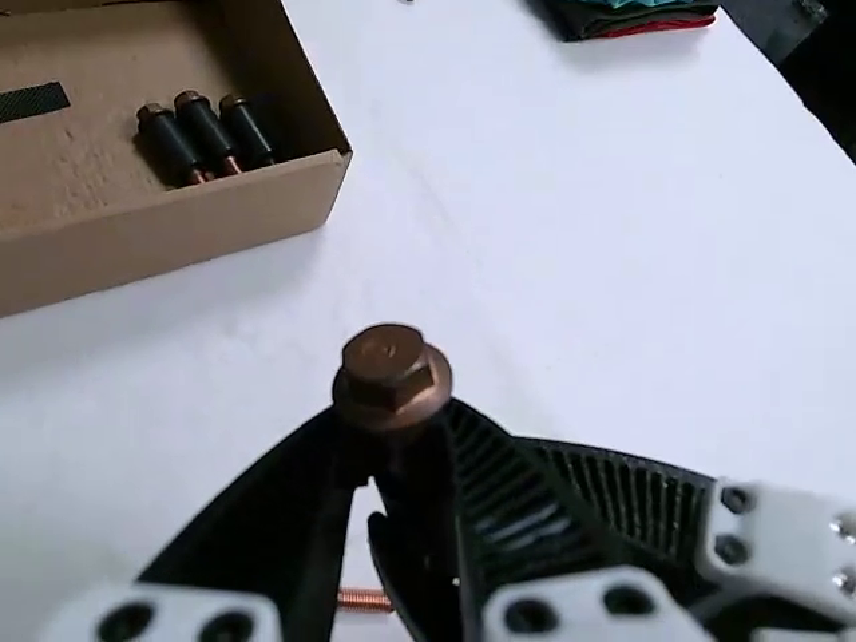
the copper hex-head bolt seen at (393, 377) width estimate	2.1 centimetres
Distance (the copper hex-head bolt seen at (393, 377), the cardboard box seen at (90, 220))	19.3 centimetres
